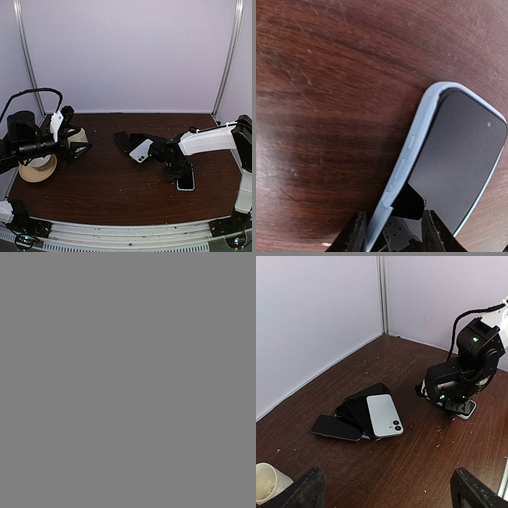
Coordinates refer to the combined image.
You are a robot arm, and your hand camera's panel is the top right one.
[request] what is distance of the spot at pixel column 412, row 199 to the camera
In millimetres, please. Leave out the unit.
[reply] 88
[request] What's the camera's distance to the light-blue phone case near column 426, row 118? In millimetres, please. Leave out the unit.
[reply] 79
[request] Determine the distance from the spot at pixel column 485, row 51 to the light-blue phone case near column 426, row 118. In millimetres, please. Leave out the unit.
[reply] 69
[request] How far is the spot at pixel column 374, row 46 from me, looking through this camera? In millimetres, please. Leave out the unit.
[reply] 73
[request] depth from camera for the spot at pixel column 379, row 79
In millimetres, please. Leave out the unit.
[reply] 78
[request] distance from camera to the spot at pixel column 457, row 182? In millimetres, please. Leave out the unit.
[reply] 98
